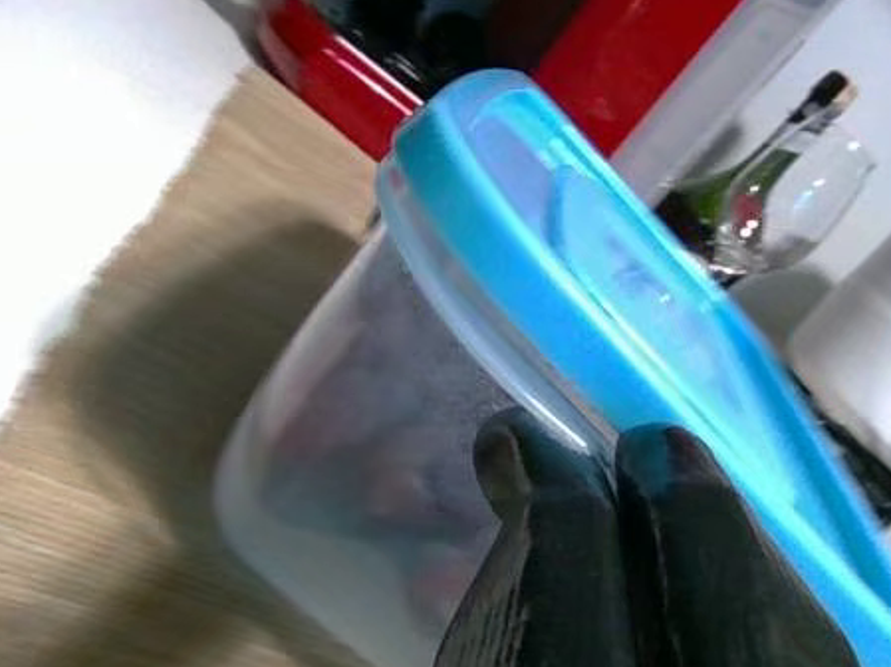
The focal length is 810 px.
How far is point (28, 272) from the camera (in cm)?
17.7
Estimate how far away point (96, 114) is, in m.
0.26
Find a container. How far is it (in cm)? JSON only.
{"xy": [514, 280], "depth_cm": 11.1}
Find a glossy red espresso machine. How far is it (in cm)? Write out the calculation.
Pixel: (647, 16)
Endpoints: (264, 53), (790, 53)
Size in pixels = 790 - 264 = 526 px
Actual size ~ 28.4 cm
Distance from the camera = focal length * actual size / size in pixels = 810 * 28.4 / 526 = 43.7 cm
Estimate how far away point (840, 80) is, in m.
0.60
